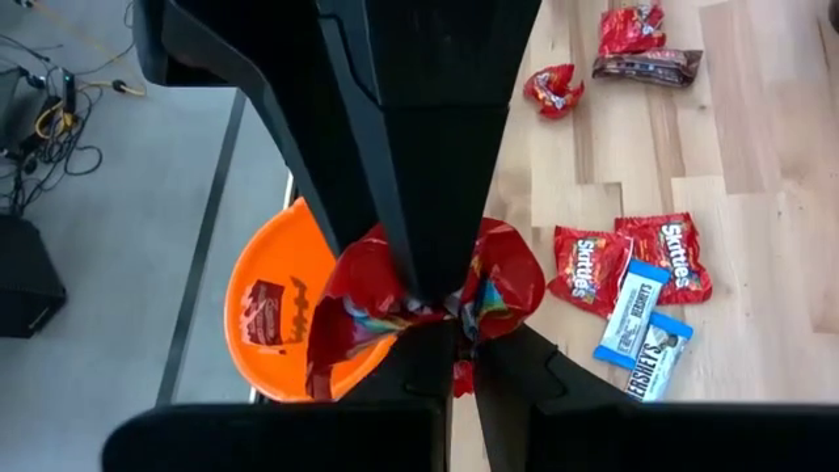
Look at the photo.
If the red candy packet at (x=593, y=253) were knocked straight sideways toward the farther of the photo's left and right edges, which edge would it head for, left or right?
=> left
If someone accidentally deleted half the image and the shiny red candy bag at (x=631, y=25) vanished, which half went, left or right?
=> right
